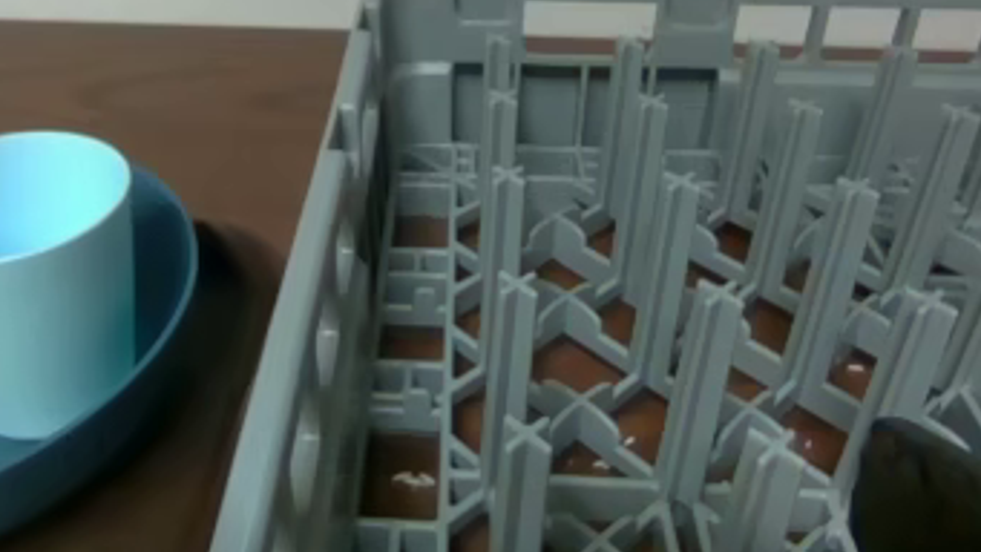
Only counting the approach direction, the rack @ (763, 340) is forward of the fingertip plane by 8.3 in.
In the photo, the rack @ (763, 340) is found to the right of the gripper.
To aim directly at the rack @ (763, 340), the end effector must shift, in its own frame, down.
